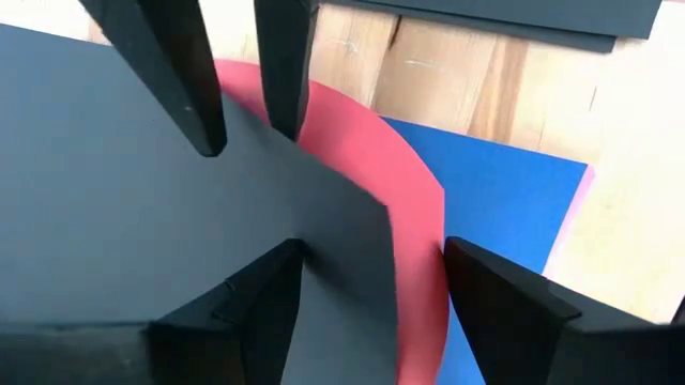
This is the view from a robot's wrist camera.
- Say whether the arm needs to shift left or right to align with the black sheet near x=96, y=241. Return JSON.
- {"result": "left"}
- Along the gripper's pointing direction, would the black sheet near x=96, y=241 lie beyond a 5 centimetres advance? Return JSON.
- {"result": true}
